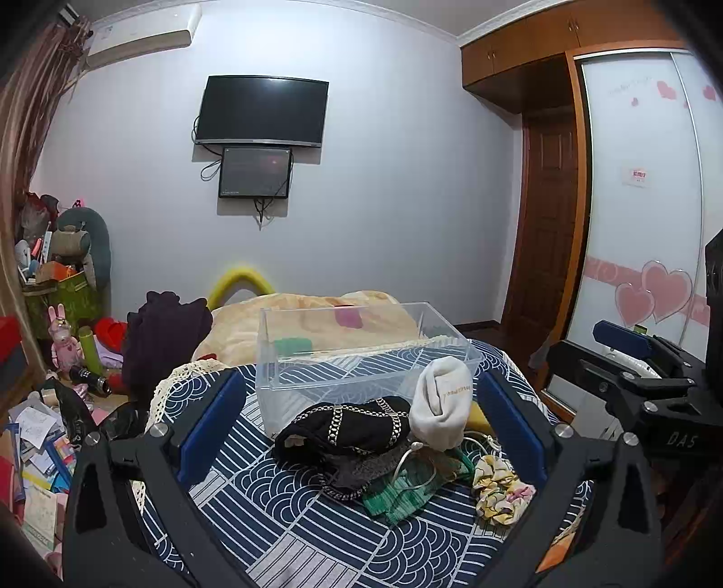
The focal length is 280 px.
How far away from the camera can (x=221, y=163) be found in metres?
1.239

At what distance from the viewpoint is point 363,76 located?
1.397 m

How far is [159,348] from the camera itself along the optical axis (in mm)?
587

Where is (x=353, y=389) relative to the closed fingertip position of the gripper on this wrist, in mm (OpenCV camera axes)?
(-8, 60, 130)

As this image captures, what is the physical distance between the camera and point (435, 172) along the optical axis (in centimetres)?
177.4

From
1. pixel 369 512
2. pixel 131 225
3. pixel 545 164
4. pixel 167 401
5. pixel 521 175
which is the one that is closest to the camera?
pixel 369 512

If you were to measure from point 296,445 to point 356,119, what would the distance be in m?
1.739

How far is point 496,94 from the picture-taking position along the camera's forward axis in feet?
5.290

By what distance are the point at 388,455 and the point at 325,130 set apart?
5.470 ft

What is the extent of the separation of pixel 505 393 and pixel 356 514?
198 mm

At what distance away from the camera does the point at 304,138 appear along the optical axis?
136.5 centimetres

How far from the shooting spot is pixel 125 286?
1239 mm

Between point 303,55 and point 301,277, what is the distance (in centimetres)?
143.5

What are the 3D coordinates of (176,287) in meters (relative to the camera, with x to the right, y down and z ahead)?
(-1.103, -0.028, 1.385)

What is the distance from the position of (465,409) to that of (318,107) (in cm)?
165.1

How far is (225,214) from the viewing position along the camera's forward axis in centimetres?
138.8

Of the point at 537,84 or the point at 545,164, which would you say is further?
the point at 545,164

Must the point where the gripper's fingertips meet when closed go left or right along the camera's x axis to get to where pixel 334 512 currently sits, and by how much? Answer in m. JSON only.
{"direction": "left", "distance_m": 0.025}

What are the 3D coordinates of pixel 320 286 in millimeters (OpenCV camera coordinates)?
(-260, -38, 1721)

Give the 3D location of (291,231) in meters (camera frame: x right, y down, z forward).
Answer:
(-0.409, -0.354, 1.559)

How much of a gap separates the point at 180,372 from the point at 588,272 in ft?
5.200

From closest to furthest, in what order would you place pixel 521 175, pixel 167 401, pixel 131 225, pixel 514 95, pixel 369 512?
pixel 369 512, pixel 167 401, pixel 131 225, pixel 514 95, pixel 521 175

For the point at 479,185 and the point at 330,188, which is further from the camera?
the point at 479,185

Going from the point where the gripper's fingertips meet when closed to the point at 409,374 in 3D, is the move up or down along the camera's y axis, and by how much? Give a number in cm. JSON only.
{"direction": "down", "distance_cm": 5.0}

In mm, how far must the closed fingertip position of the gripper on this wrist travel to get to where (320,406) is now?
115

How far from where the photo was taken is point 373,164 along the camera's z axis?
160.8cm

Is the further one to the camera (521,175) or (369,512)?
(521,175)
